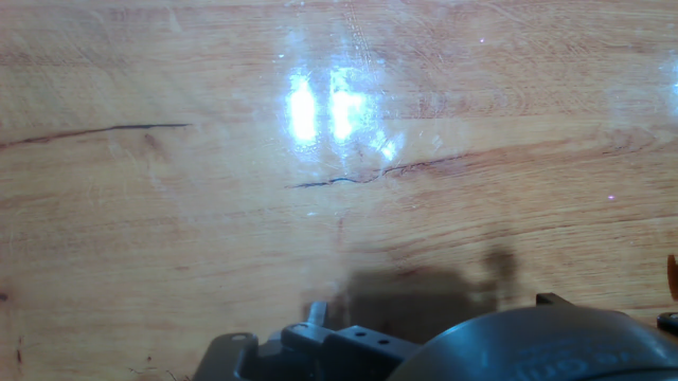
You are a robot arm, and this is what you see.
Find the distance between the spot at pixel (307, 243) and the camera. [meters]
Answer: About 0.43 meters.
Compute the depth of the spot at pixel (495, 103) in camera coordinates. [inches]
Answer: About 17 inches.
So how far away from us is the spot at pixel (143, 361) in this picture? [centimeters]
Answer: About 43 centimeters.
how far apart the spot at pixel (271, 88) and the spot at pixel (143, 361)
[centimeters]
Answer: About 27 centimeters.
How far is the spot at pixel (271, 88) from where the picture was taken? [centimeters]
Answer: About 43 centimeters.
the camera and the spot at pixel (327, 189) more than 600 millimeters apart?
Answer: Nope.
